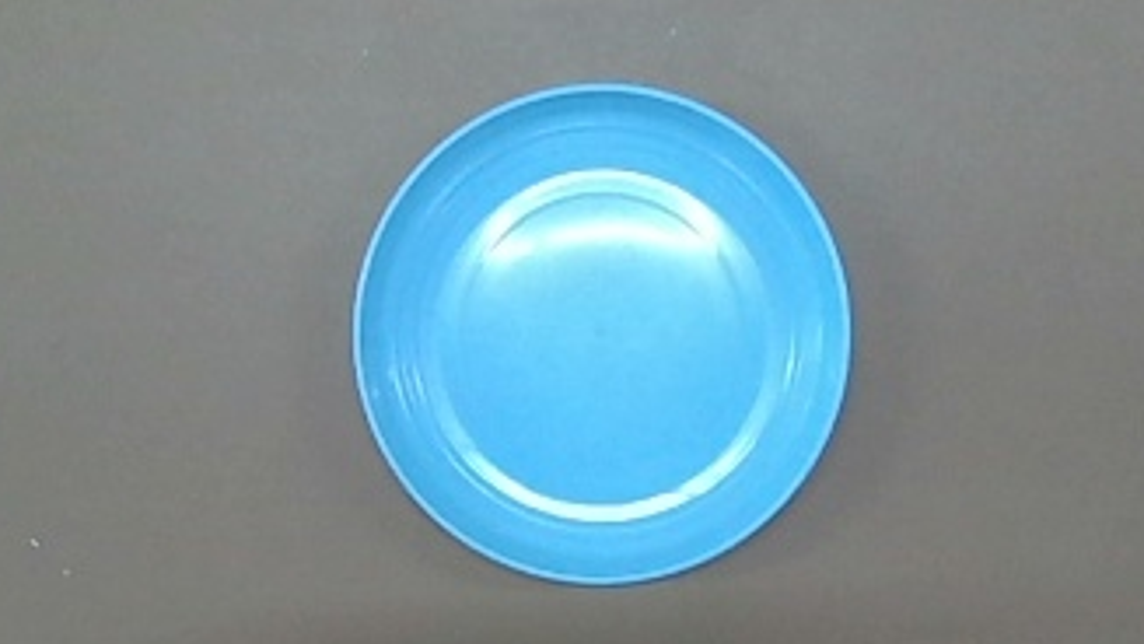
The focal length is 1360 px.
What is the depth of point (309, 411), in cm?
56.9
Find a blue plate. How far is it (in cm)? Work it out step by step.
Location: (603, 292)
Opposite edges: (601, 85), (601, 582)
Apparent size = 582 - 85 = 497 px
Actual size ≈ 19.8 cm
Depth = focal length × actual size / apparent size = 1360 × 19.8 / 497 = 54.2 cm
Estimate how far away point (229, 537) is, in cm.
57.6
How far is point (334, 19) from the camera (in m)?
0.55
